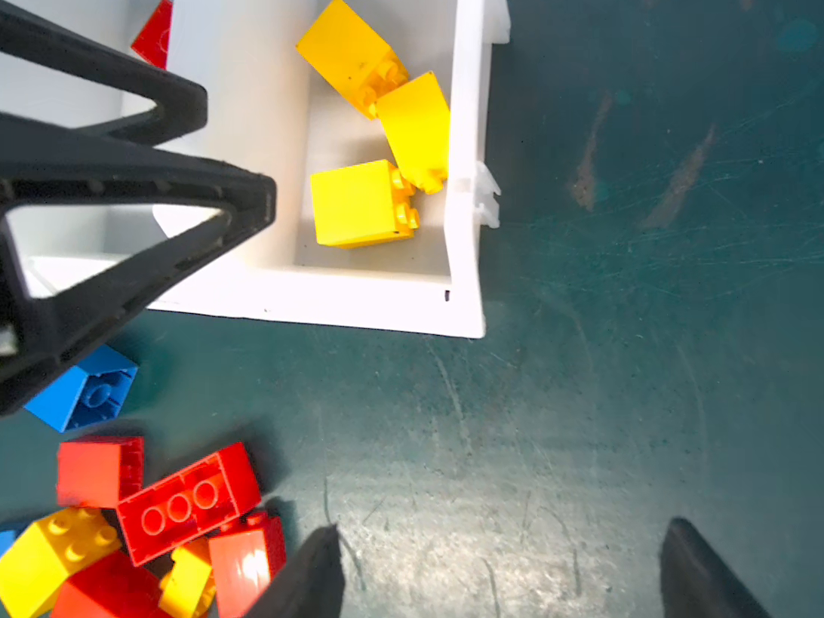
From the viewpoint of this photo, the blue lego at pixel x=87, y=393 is 26.9 cm away.
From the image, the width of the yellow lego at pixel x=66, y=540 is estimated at 3.3 cm.
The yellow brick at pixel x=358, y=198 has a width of 4.6 cm.
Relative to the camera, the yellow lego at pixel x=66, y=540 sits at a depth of 26.6 cm.
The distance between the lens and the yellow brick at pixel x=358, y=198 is 24.4 cm.
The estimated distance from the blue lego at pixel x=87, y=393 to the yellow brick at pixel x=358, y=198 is 17.9 cm.
